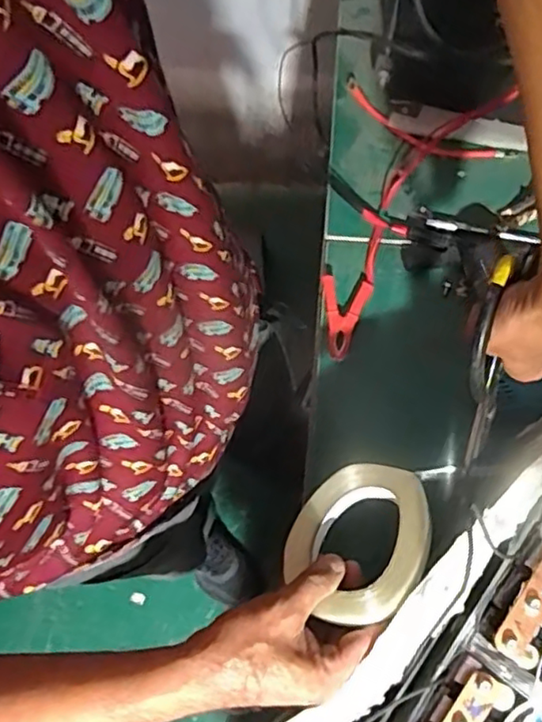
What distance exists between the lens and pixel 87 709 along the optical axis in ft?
1.275

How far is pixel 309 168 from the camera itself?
5.102 ft

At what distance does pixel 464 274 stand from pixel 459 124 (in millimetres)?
183

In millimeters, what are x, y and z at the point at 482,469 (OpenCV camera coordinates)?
(174, 89, 481)

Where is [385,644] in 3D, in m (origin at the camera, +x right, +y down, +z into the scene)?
(0.083, 0.199, 0.420)

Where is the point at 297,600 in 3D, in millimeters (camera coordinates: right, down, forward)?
(23, 165, 425)

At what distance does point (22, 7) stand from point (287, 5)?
1235mm

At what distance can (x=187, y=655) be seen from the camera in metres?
0.402

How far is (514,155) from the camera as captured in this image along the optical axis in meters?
0.739

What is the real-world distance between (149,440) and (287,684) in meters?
0.190

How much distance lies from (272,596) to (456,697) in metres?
0.144

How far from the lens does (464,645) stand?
16.18 inches

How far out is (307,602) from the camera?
428 mm

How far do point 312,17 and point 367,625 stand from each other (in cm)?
119.3

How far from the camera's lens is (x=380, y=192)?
759 mm

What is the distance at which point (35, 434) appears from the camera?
0.897 feet

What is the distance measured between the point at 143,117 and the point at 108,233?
4.7 centimetres

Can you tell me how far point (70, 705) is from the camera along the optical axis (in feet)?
1.279
